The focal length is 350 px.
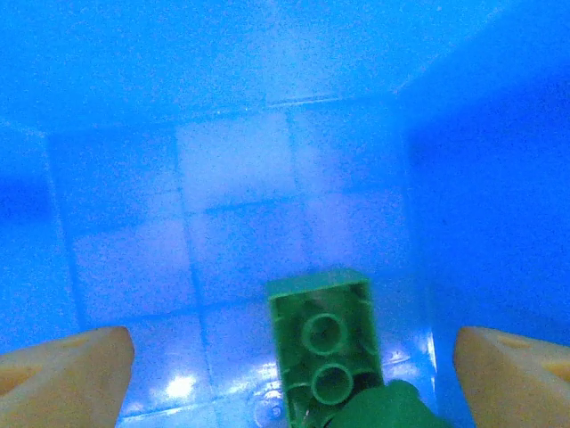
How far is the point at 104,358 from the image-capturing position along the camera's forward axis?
8.2 cm

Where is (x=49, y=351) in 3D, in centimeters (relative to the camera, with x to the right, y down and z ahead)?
(-5.3, 3.0, 7.6)

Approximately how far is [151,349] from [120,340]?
0.208ft

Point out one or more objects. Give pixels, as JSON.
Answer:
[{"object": "green brick", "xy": [325, 342]}]

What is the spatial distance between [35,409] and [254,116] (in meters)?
0.12

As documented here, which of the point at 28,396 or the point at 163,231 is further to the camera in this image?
the point at 163,231

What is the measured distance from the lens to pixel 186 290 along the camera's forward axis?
0.480 feet

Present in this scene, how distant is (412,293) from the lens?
15.7cm

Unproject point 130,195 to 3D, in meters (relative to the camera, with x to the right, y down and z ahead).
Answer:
(-0.065, -0.008, 0.143)

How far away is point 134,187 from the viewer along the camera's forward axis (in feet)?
0.47

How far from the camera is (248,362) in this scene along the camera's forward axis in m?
0.15

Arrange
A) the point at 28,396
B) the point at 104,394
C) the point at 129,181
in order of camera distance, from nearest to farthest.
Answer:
the point at 28,396
the point at 104,394
the point at 129,181

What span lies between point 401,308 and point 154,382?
11.1 cm

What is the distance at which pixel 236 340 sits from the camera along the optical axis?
0.489ft

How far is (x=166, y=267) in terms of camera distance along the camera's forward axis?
0.14 meters

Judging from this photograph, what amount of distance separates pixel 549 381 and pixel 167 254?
0.422ft

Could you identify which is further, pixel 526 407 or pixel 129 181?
pixel 129 181

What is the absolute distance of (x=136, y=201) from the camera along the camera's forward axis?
144 millimetres
